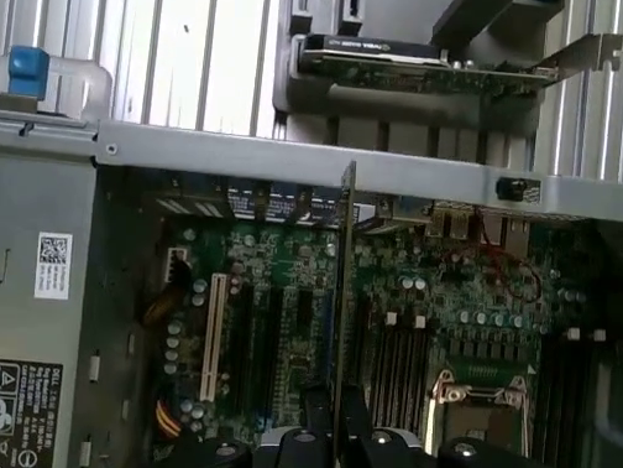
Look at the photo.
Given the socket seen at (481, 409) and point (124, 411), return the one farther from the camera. socket seen at (481, 409)
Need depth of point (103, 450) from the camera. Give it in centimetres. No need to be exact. 23
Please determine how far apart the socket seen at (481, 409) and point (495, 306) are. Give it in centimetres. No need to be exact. 8
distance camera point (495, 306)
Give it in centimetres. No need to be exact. 36
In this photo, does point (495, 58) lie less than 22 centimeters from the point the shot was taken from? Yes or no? No.
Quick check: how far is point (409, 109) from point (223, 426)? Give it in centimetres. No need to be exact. 27
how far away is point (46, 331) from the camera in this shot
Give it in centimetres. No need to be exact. 18
